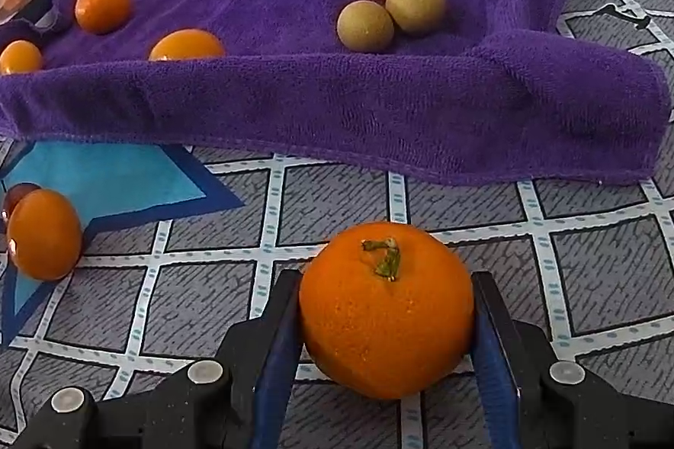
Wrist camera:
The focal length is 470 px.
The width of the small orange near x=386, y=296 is 3.8 centimetres.
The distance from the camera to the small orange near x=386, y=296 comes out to 9.5 centimetres.
